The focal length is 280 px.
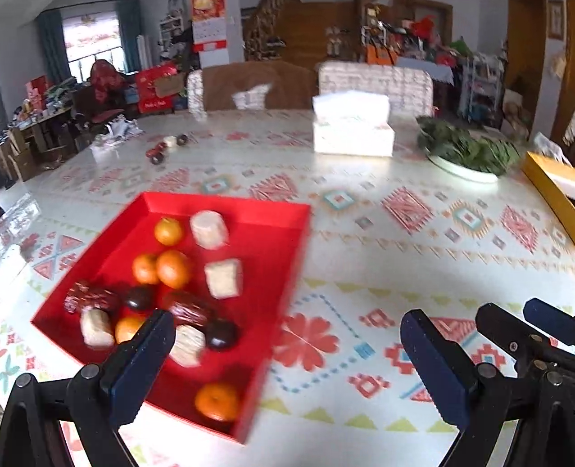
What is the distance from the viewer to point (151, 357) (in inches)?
3.23

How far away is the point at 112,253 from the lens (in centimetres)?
29.8

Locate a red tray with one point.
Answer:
(276,221)

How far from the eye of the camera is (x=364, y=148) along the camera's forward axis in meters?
0.46

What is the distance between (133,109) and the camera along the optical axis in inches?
118.54

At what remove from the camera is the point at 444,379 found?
68 millimetres

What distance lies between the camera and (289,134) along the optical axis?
22.53 inches

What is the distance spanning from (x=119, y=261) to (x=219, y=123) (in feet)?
1.67

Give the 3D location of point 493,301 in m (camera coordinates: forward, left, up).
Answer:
(0.219, -0.210, -0.070)

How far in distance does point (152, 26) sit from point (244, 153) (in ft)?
24.26

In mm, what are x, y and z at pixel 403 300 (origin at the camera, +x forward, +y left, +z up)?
(237, -108, -62)

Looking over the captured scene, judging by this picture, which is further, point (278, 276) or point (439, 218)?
point (439, 218)

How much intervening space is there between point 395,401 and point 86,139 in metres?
3.82

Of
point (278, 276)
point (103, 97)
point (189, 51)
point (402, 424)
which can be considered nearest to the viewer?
point (402, 424)

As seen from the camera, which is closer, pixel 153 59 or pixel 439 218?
pixel 439 218

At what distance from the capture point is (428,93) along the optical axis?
2.664 feet

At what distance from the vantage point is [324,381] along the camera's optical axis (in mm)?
186

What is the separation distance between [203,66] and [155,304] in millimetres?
2806
